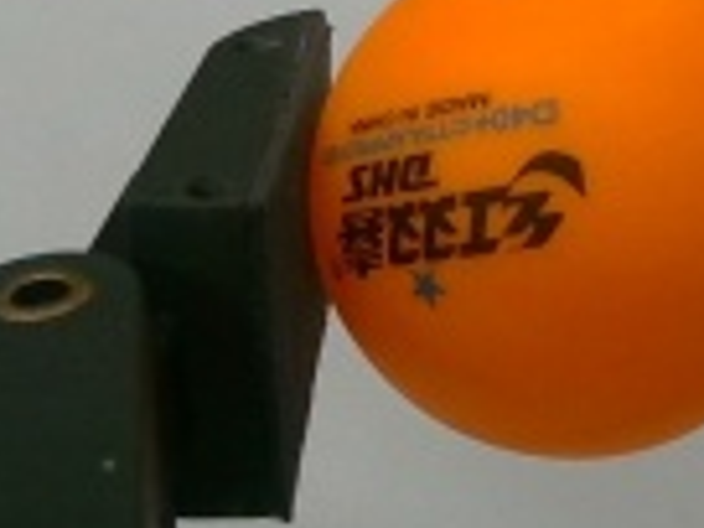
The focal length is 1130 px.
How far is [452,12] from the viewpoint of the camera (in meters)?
0.08

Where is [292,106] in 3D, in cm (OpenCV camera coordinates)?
(-0.4, -1.2, 8.8)

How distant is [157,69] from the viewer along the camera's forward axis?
0.882ft

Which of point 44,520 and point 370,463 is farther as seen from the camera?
point 370,463

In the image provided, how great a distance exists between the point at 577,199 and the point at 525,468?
0.12 meters

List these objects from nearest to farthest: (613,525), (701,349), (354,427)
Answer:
(701,349) → (613,525) → (354,427)

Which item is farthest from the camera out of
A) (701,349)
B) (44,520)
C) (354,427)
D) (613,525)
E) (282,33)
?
(354,427)

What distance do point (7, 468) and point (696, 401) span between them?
0.05 metres

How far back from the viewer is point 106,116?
26.3 centimetres

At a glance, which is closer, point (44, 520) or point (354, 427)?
point (44, 520)

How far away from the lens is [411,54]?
0.271 ft

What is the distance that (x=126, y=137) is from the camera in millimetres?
257

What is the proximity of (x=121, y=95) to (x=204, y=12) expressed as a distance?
31mm

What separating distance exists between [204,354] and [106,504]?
2.2cm

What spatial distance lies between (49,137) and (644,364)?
0.21 meters

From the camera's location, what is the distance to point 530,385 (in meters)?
0.08

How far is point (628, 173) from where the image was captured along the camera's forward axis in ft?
0.24

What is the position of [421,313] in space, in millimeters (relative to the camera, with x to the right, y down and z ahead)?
(5, 3, 81)

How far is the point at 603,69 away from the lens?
0.250ft

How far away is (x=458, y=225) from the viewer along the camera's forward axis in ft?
0.25

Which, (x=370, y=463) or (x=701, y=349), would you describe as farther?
(x=370, y=463)

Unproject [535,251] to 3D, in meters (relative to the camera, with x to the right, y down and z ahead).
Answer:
(0.012, -0.001, 0.076)
